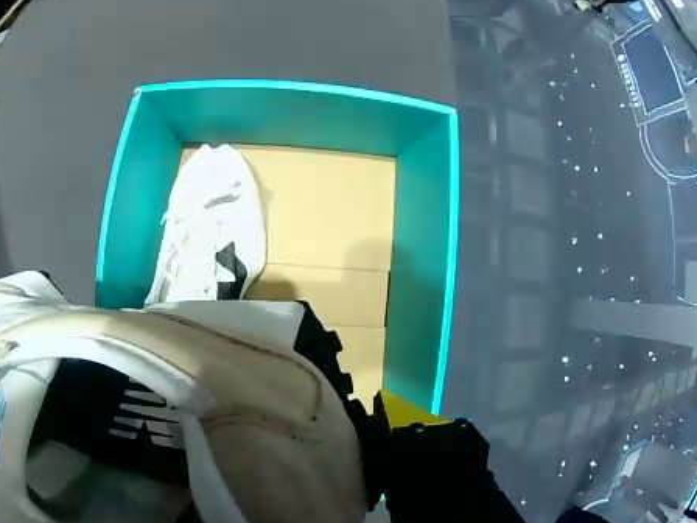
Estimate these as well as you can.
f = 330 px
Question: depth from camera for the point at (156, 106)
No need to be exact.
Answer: approx. 260 mm

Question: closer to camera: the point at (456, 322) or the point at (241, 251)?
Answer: the point at (241, 251)

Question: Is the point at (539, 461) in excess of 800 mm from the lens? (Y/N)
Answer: N

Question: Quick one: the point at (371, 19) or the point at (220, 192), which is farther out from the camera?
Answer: the point at (371, 19)

